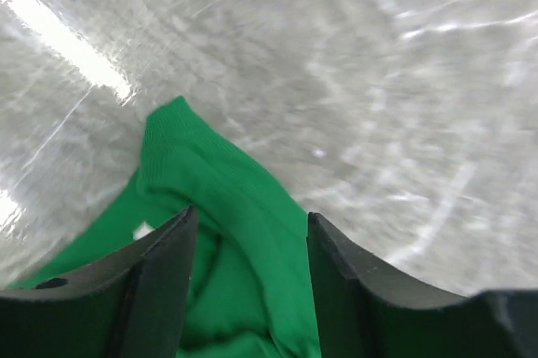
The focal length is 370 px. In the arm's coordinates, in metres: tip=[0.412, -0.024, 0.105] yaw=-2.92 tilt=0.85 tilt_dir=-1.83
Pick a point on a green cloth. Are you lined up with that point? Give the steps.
Green cloth: pixel (249, 344)
Going straight down, the gripper lands at: (196, 187)
Gap right in the picture ≈ 0.034 m
Gap up in the picture ≈ -0.111 m
Picture right, in the arm's axes = (cos(yaw), sin(yaw)) = (cos(-2.92), sin(-2.92)) = (-0.976, -0.220)
Picture up, in the arm's axes = (-sin(yaw), cos(yaw)) = (0.220, -0.976)
Move = gap right × picture right + gap up × picture up = 0.034 × (-0.976, -0.220) + (-0.111) × (0.220, -0.976) = (-0.058, 0.101) m
New position = tip + move = (0.412, -0.024) + (-0.058, 0.101) = (0.354, 0.077) m
Length of the move = √((-0.058)² + 0.101²) = 0.116 m
Lined up (within 0.02 m)? 0.116 ≥ 0.02, so no
